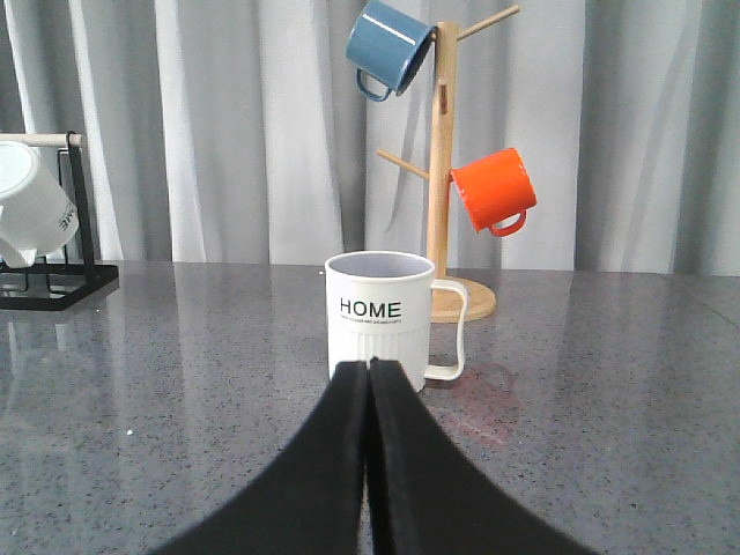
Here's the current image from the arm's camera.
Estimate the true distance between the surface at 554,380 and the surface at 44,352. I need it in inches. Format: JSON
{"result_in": 17.0}
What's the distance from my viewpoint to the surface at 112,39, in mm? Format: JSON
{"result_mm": 730}
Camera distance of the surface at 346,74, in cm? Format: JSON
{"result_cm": 73.6}
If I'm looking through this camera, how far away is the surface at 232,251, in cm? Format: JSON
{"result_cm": 81.6}
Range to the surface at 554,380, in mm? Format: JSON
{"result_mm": 457}
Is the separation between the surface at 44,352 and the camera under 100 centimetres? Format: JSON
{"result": true}
